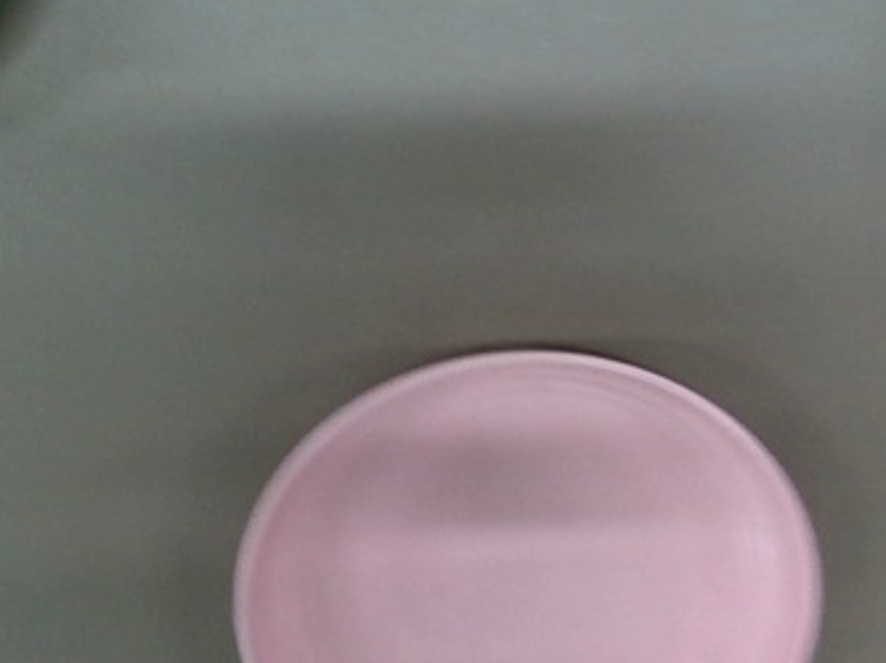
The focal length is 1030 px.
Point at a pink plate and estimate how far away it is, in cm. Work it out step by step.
Pixel: (529, 576)
Opposite edges: (237, 598), (818, 598)
Size in the image = 818 − 237 = 581 px
Real size ≈ 19.7 cm
Distance from the camera = focal length × real size / size in the image = 1030 × 19.7 / 581 = 34.9 cm
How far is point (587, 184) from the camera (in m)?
0.319
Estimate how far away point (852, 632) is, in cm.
39.5
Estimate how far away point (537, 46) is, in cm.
30.2
